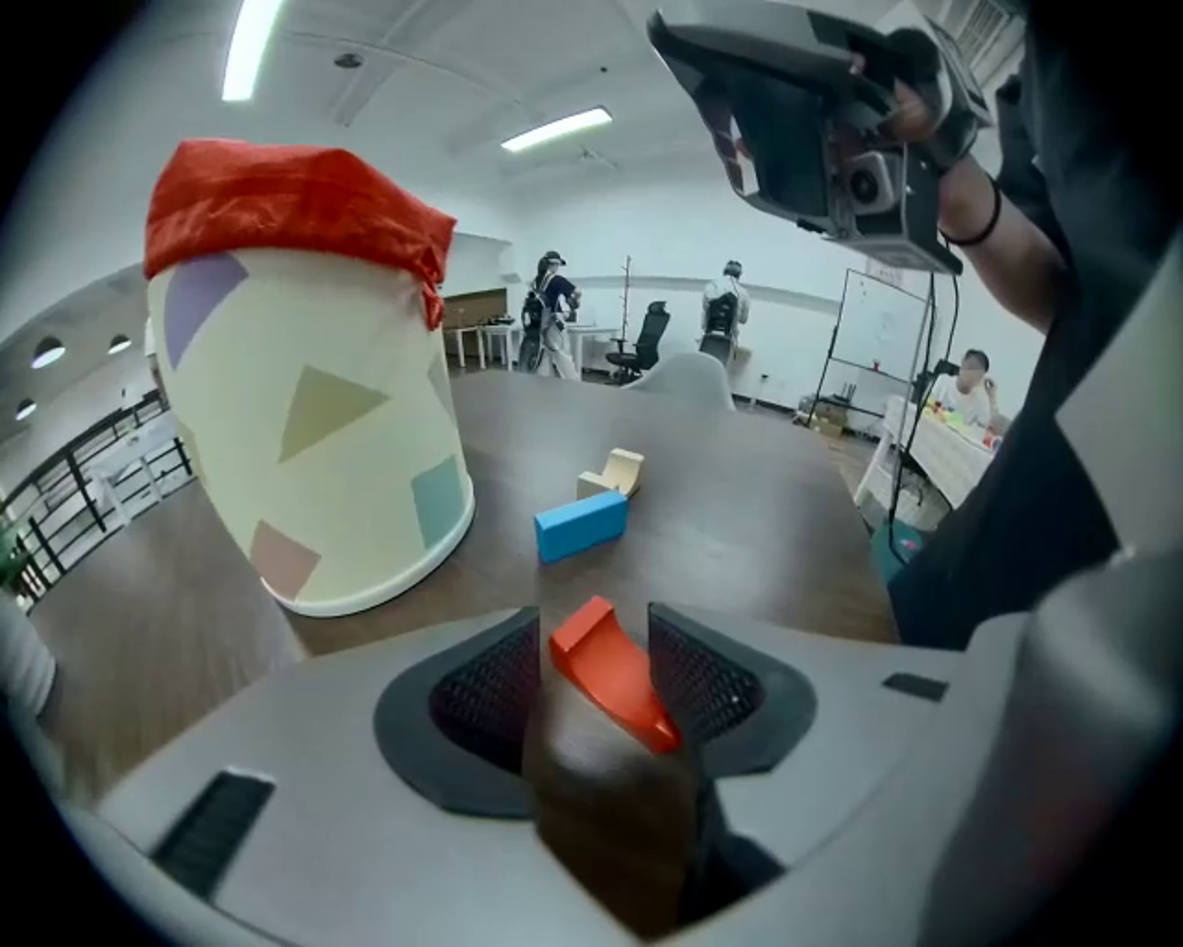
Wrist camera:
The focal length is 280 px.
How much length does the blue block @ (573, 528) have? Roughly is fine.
6 cm.
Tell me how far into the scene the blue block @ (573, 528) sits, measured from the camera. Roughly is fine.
Around 17 cm.
